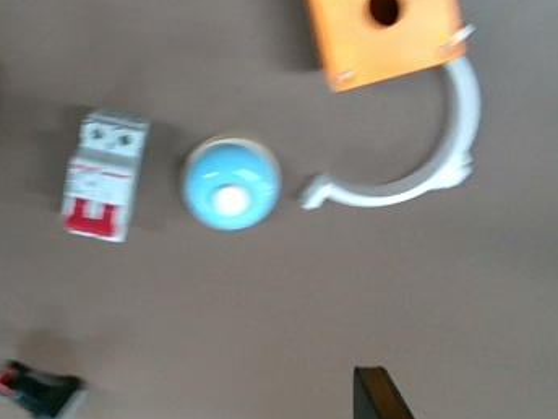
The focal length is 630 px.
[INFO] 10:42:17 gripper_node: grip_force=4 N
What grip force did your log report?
4 N
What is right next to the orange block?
The curved white piece is right next to the orange block.
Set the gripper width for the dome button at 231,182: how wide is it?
About 2.6 in
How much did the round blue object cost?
I can't tell its price from the photo.
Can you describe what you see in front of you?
I see a plain grey-brown surface with a few objects spread out on it: a white circuit breaker with a red switch, a shiny round blue object, a curved white piece and an orange block with a hole. Part of a black and red item shows at the lower left, and a dark shape, probably part of my gripper, is at the bottom edge. The image is a little blurry.
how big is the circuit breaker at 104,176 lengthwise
About 3.1 in
